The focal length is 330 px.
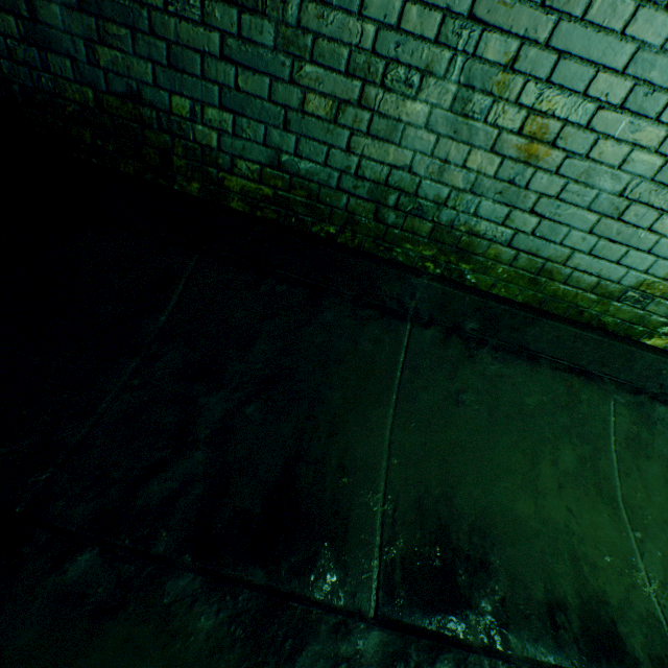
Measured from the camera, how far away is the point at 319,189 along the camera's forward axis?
5.67ft

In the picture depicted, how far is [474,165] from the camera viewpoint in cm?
154

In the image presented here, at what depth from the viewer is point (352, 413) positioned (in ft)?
5.47

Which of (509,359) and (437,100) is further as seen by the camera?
(509,359)

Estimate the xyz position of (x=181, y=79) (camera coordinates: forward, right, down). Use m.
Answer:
(1.53, -0.70, -1.16)

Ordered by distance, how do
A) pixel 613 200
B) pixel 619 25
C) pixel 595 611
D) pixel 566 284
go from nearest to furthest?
pixel 619 25
pixel 595 611
pixel 613 200
pixel 566 284

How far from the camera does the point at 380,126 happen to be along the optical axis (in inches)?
59.5

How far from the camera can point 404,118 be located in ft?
4.84

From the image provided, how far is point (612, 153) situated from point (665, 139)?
18 centimetres

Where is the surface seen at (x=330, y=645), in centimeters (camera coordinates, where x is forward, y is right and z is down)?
(117, -1, 109)

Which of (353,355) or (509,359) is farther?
(509,359)

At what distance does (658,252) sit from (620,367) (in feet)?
2.28

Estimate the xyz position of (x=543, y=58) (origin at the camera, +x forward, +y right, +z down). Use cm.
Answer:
(128, 80, -106)

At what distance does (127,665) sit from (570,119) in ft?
8.25

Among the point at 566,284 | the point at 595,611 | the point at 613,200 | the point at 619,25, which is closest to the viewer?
the point at 619,25

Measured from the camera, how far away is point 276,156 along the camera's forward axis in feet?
5.45

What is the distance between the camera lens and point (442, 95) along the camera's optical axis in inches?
55.2

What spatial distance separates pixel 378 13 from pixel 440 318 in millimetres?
1410

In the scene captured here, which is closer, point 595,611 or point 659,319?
point 595,611

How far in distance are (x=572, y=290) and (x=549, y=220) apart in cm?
46

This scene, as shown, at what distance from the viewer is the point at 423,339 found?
1888mm

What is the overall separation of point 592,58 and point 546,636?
7.14 feet

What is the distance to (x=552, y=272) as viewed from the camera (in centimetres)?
180
